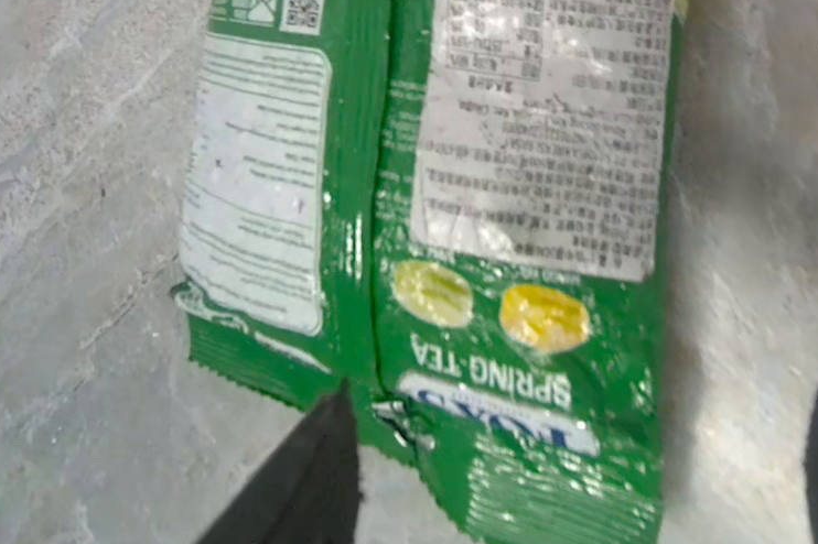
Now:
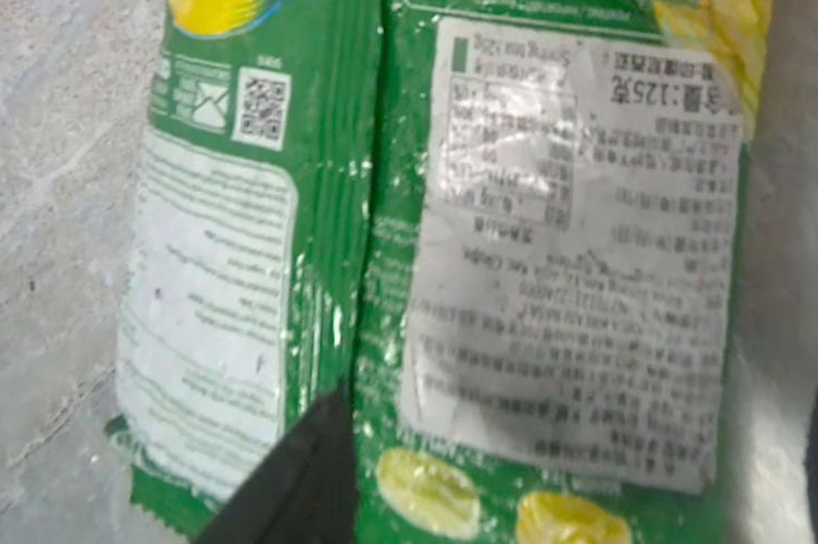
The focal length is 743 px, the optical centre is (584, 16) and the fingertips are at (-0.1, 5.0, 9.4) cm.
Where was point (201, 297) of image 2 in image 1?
[254, 157]
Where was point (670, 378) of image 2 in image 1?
[618, 193]
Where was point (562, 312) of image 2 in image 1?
[534, 144]
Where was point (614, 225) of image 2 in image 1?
[574, 74]
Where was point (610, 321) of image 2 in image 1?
[571, 149]
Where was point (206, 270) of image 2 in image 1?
[258, 135]
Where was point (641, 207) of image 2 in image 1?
[593, 59]
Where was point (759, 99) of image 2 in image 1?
out of view
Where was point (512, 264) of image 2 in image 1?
[496, 110]
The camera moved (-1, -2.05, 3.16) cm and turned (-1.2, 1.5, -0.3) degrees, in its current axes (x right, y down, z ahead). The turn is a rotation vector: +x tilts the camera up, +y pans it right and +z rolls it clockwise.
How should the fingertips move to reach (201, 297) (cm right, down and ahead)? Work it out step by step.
Same point in image 1: (254, 157)
Lens distortion: small
Without the rotation = (254, 157) rotated by (1.2, -1.5, 0.3) degrees = (231, 141)
Parallax in y = 141 - 297 = -156 px
Pixels from centre = 141 - 16 = 125 px
Depth = (focal length * move down - pixels from centre * move ahead) / parallax = (743 * (-2.05) - 125 * 3.16) / (-156) = (-1523.15 - 395) / (-156) = -1918.15 / (-156) = 12.3 cm
Right of the camera ~ -6.3 cm
Down from the camera ~ 4.4 cm
From the fingertips = (right, down, depth) - fingertips = (-6.3, 4.4, 12.3) - (-0.1, 5.0, 9.4) = (-6.2, -0.6, 2.9) cm
Would closing now pinch that exact spot? no
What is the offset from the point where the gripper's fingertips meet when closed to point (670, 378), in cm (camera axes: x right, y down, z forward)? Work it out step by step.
Same point in image 1: (618, 193)
Lens distortion: small
Without the rotation = (618, 193) rotated by (1.2, -1.5, 0.3) degrees = (598, 177)
Parallax in y = 177 - 378 = -201 px
Pixels from centre = 177 - 16 = 161 px
Depth = (focal length * move down - pixels from centre * move ahead) / parallax = (743 * (-2.05) - 161 * 3.16) / (-201) = (-1523.15 - 508.76) / (-201) = -2031.91 / (-201) = 10.1 cm
Right of the camera ~ 1.2 cm
Down from the camera ~ 4.6 cm
From the fingertips = (right, down, depth) - fingertips = (1.2, 4.6, 10.1) - (-0.1, 5.0, 9.4) = (1.3, -0.4, 0.7) cm
Would closing now pinch that exact spot? maybe
